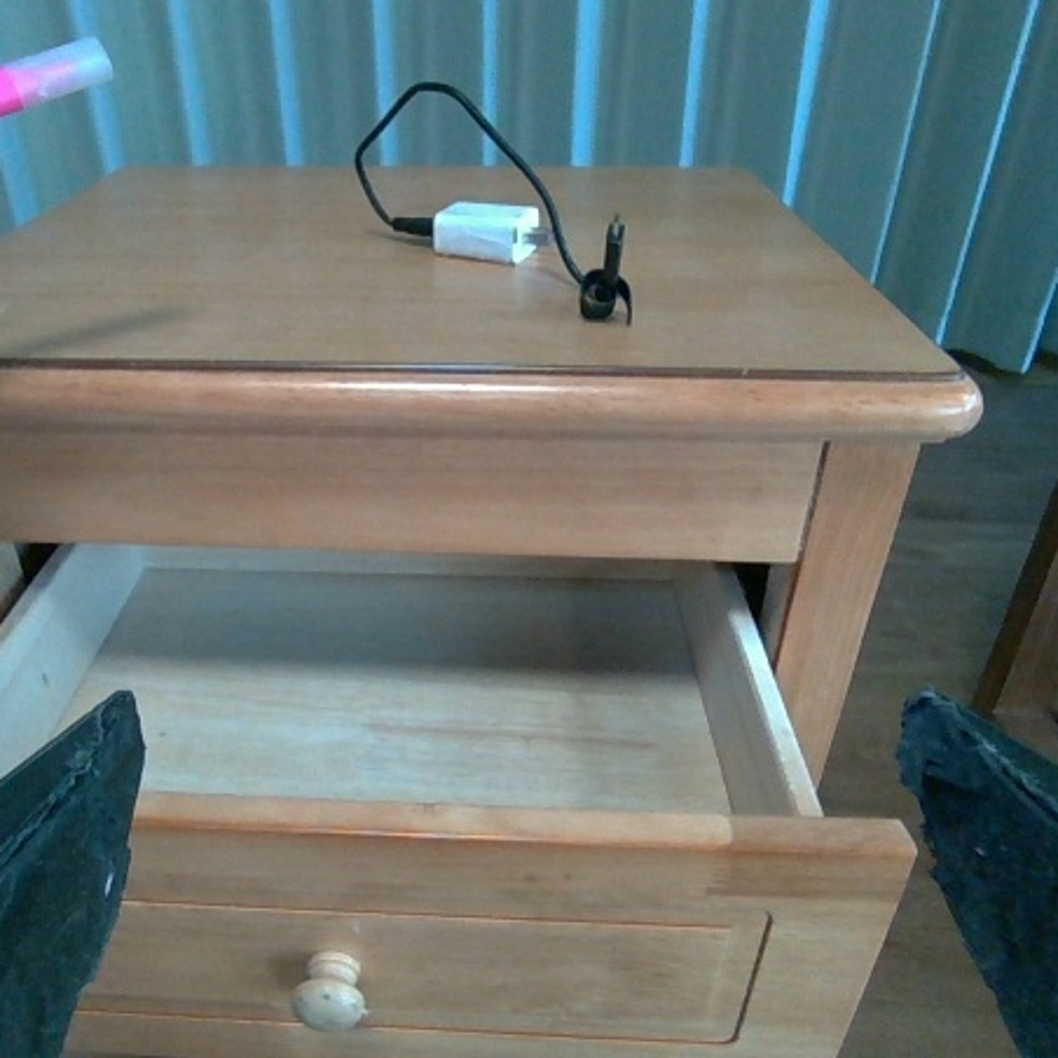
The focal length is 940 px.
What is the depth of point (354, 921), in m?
0.309
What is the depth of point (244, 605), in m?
0.553
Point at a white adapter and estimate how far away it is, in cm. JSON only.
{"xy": [495, 232], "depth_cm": 47.2}
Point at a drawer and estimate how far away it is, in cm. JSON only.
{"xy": [511, 782], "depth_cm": 43.6}
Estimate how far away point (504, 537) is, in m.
0.402
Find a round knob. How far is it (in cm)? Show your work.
Position in the image: (328, 1000)
Edges: (293, 992), (361, 992)
Apparent size = 361 - 293 = 68 px
Physical size ≈ 2.3 cm
Distance = focal length × physical size / apparent size = 940 × 2.3 / 68 = 31.8 cm
